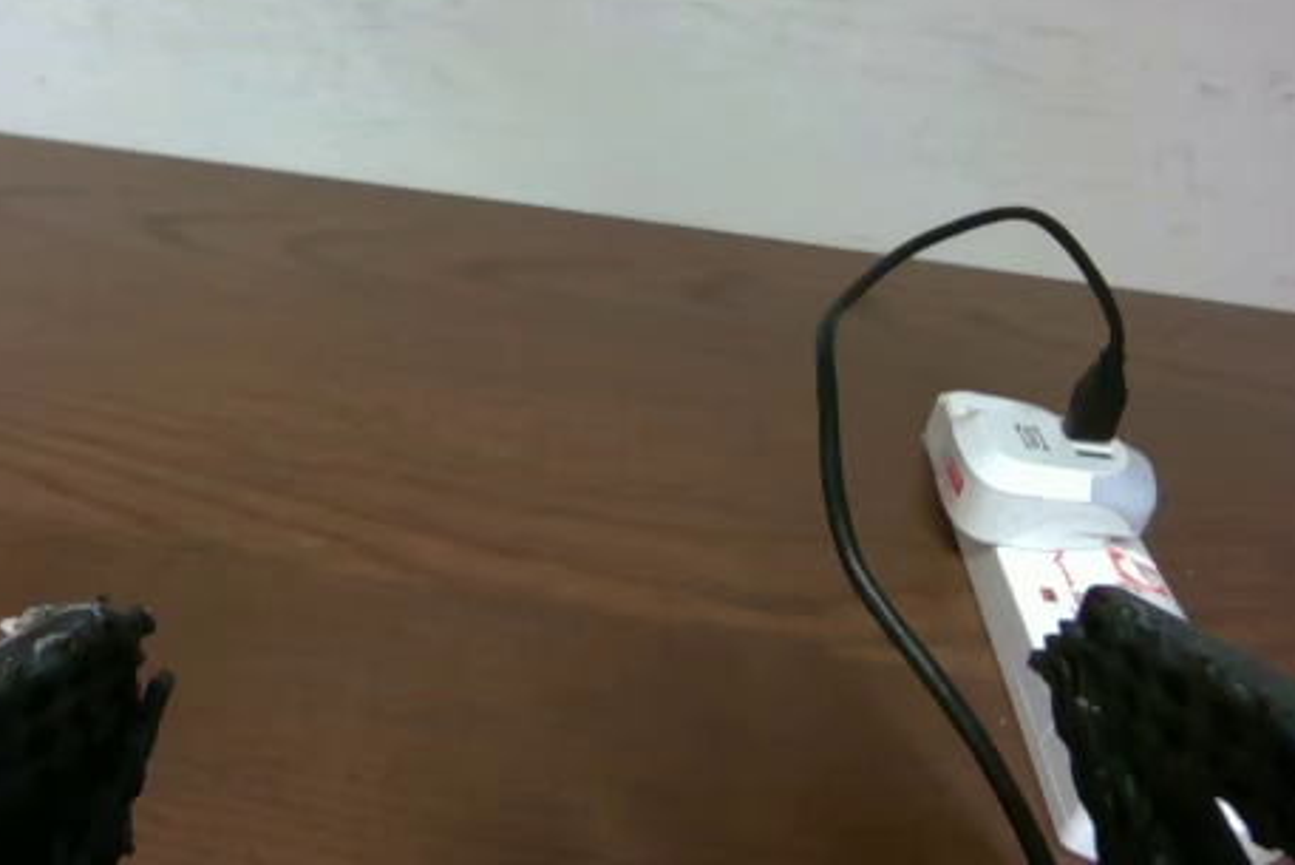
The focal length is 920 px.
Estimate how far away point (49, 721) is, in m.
0.080
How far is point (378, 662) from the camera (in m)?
0.296
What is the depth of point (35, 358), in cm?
42.6
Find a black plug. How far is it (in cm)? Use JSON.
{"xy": [1095, 406], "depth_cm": 33.4}
